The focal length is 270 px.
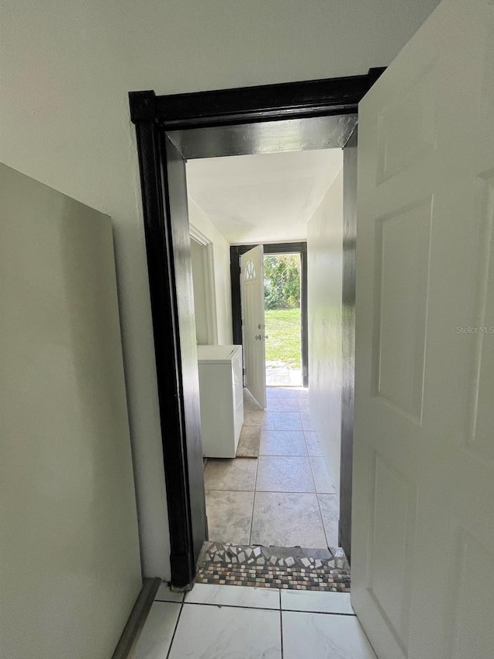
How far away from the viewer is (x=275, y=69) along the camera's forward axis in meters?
0.91

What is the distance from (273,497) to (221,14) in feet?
8.15

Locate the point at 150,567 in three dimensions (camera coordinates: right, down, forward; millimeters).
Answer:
(-436, 1077, 1208)

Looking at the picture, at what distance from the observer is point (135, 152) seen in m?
0.98

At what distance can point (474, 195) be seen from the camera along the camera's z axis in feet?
1.76

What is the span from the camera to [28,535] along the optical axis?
2.09 feet

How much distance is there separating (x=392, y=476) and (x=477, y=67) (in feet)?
3.29

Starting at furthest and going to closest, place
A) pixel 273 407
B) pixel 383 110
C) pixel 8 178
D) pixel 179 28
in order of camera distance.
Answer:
pixel 273 407
pixel 179 28
pixel 383 110
pixel 8 178

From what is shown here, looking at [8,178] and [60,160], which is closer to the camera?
[8,178]

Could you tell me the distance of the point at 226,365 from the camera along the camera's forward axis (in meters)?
2.28

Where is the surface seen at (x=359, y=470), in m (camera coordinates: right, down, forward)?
(0.42, 0.53, 0.99)

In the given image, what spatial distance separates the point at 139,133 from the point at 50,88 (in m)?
0.36

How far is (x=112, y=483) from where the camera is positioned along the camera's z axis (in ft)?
3.21

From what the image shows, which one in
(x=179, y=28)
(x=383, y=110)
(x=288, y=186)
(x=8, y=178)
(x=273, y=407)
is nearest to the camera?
(x=8, y=178)

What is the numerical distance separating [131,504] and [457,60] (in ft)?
5.46

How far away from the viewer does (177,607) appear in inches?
44.0

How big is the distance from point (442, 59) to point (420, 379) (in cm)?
73

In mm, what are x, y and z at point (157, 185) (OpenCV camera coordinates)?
(-329, -527, 976)

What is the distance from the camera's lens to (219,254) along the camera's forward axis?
3485mm

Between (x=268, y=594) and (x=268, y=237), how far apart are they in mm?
3611

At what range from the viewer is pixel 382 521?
0.87m

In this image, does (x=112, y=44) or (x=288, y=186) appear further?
(x=288, y=186)

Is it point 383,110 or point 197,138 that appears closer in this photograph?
point 383,110
